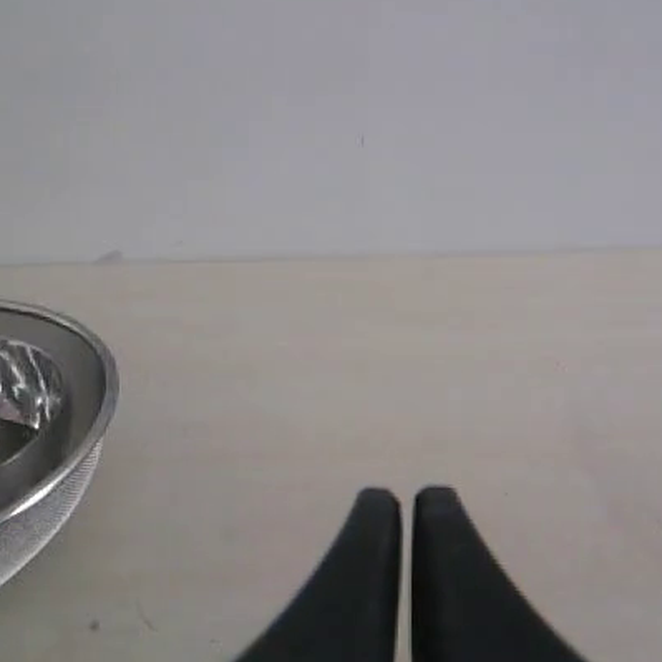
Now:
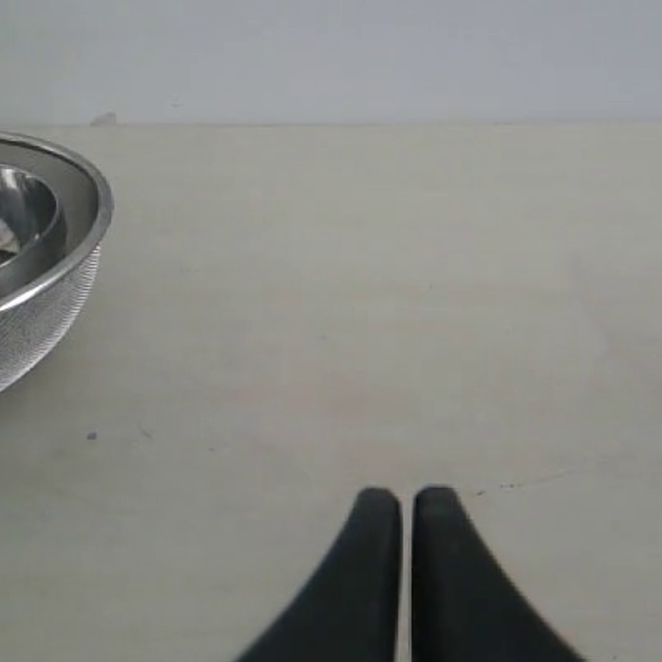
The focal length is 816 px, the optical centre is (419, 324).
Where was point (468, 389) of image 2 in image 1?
hidden
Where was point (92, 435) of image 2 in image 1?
[94, 625]
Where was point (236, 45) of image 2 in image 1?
[238, 191]
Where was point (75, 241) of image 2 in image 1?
[81, 427]
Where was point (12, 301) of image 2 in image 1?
[22, 504]
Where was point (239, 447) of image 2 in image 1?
[241, 636]
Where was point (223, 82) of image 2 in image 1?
[225, 223]
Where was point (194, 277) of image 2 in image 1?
[197, 438]
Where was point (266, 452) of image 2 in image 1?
hidden
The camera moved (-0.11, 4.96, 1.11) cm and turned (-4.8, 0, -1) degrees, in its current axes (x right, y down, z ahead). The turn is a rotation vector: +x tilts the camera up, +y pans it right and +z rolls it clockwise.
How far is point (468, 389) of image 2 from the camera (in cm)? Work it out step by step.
Match in image 1: hidden, so can't triangulate
Estimated depth ~ 38.0 cm
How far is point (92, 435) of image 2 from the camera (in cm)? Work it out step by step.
Match in image 1: (94, 625)
Lens distortion: small
With the camera's turn undone = (94, 625) rotated by (4.8, 0, 1) degrees = (98, 544)
Disparity in y = 544 - 435 = 109 px
Pixels from centre = 544 - 324 = 220 px
Depth = (focal length * move down - pixels from centre * move ahead) / disparity = (816 * 4.96 - 220 * 1.11) / 109 = (4047.36 - 244.2) / 109 = 3803.16 / 109 = 34.9 cm
